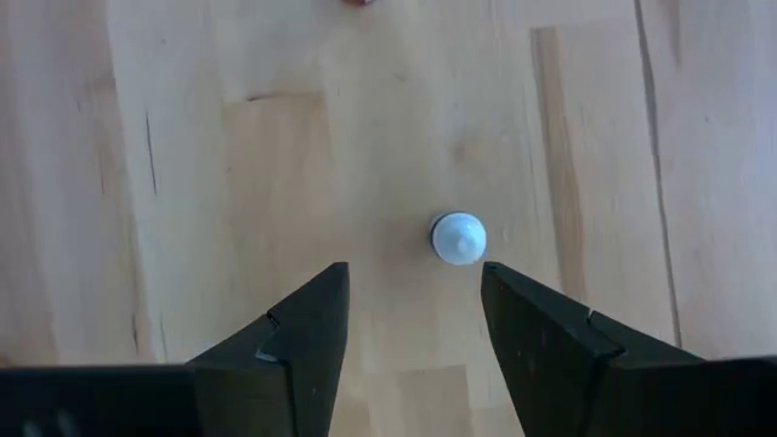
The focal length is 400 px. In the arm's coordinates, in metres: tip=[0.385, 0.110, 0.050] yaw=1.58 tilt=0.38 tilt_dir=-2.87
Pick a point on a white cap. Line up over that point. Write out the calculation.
White cap: at (459, 238)
Spot straight below the gripper: (425, 260)
Offset right in the picture ~ 0.011 m
Offset up in the picture ~ 0.011 m
Picture right, in the arm's axes = (cos(yaw), sin(yaw)) = (cos(1.58), sin(1.58)) = (-0.009, 1.000)
Picture up, in the arm's axes = (-sin(yaw), cos(yaw)) = (-1.000, -0.009)
Move = offset right * picture right + offset up * picture up = 0.011 * (-0.009, 1.000) + 0.011 * (-1.000, -0.009) = (-0.011, 0.011) m
New position = tip + move = (0.385, 0.110) + (-0.011, 0.011) = (0.374, 0.121) m
Distance to move = sqrt((-0.011)**2 + 0.011**2) = 0.016 m
Lined up to begin with (within 0.02 m)? 0.016 < 0.02, so yes
